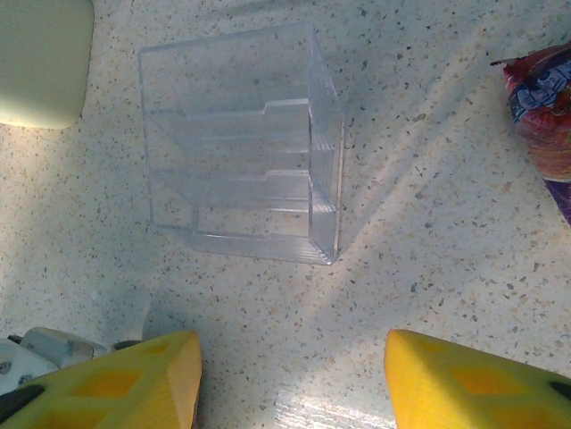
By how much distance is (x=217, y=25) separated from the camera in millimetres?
248

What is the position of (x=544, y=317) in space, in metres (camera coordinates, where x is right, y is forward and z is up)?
(0.130, 0.175, -0.050)

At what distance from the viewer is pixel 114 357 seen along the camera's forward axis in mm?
74

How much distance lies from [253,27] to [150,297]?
0.21 metres

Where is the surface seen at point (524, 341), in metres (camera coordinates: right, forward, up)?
(0.122, 0.178, -0.064)

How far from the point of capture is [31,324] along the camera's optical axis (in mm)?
322

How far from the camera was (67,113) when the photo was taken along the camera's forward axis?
0.29m

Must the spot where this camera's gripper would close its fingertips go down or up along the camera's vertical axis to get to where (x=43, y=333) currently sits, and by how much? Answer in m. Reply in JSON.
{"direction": "down", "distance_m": 0.023}

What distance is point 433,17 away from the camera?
195 mm

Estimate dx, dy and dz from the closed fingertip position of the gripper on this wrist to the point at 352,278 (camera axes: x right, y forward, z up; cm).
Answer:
(3.9, 11.8, -0.2)

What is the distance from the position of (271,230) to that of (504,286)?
13.7 centimetres

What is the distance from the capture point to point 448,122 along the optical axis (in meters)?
0.19

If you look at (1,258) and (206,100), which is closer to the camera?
(206,100)

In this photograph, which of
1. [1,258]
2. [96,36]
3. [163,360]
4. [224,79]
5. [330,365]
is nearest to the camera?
[163,360]

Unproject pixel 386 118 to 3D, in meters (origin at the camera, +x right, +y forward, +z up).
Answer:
(0.059, 0.204, 0.058)

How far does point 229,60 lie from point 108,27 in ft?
0.42

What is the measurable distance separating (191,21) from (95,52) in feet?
0.32

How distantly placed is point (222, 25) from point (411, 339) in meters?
0.24

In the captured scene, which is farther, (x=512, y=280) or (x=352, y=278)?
(x=352, y=278)

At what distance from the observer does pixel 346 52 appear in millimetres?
213

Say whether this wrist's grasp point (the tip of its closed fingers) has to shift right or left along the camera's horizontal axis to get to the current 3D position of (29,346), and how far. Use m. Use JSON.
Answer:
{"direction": "left", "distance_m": 0.129}

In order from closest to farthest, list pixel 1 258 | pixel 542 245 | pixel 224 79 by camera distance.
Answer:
pixel 542 245 → pixel 224 79 → pixel 1 258

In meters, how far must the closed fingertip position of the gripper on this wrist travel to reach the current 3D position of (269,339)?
0.15

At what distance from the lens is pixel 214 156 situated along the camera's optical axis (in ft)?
0.81

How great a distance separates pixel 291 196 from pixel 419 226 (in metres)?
0.08

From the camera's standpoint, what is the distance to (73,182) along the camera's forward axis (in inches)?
11.89

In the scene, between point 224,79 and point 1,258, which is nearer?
point 224,79
